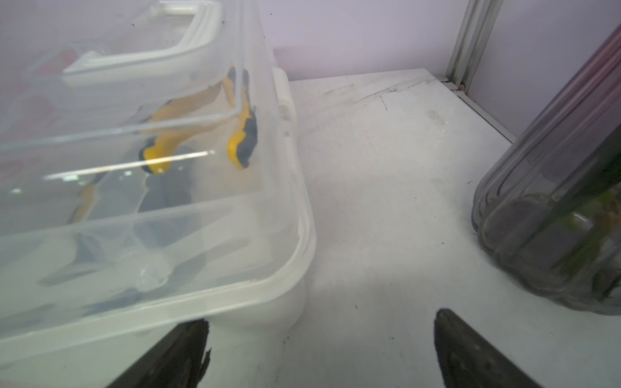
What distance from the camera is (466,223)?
0.654 feet

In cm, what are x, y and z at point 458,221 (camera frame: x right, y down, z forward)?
(12.6, 2.1, 20.1)

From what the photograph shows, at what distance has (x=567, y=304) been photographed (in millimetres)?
152

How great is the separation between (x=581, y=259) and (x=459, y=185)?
0.356 feet

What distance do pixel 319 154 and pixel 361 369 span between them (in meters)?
0.185

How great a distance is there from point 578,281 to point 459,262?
6.0 centimetres

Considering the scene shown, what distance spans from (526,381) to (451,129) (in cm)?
28.8

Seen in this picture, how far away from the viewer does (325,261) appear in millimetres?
180

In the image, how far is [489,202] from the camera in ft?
0.566

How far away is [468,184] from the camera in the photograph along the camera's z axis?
230 mm

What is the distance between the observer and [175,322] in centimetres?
9.1

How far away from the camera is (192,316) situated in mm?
92

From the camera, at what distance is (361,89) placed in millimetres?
369

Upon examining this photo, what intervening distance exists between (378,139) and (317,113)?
92mm

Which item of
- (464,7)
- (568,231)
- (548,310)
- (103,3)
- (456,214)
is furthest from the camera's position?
(464,7)

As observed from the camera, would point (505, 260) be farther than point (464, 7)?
No

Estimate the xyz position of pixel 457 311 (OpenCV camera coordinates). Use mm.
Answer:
(96, 71, 155)

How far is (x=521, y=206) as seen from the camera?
0.477 feet

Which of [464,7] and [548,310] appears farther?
[464,7]

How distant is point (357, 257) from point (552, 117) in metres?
0.144

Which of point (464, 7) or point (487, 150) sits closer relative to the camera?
point (487, 150)

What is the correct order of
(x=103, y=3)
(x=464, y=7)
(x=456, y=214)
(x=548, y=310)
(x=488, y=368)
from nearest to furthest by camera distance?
(x=488, y=368), (x=548, y=310), (x=456, y=214), (x=103, y=3), (x=464, y=7)

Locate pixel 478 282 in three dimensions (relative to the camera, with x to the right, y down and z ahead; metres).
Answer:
(0.118, 0.058, 0.166)
